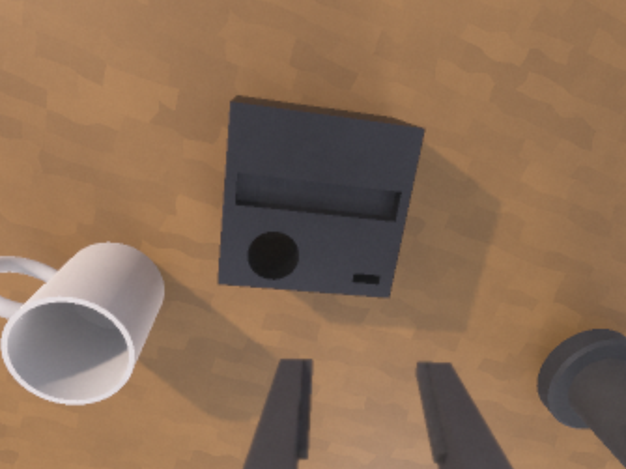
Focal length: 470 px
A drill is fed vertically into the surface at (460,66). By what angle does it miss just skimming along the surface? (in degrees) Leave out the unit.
90
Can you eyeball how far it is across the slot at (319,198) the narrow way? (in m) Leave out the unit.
0.017
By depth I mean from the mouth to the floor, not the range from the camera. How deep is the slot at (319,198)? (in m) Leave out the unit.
0.011
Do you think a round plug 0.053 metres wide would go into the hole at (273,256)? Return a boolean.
False
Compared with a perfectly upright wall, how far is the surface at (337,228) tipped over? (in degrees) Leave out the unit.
90
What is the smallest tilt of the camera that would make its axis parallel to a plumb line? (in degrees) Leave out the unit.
19
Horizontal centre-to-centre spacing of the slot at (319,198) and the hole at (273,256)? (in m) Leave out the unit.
0.041
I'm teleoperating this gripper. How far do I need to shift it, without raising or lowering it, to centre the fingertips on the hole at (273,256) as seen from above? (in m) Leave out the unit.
0.034
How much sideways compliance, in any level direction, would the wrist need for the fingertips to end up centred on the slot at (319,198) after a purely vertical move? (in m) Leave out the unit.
0.008
